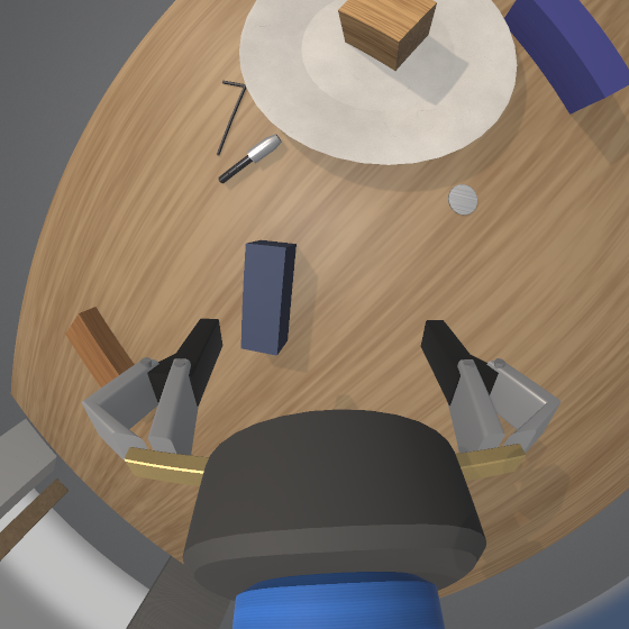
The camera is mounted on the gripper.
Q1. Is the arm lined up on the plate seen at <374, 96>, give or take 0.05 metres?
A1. No

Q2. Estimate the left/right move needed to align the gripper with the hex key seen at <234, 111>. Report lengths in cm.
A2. Left 6.4 centimetres

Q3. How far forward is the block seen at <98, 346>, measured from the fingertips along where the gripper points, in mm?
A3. Roughly 92 millimetres

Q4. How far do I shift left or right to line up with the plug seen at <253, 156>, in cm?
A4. Left 4.7 centimetres

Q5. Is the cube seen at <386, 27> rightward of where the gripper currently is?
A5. Yes

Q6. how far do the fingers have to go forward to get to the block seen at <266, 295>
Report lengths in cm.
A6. Roughly 6.6 centimetres

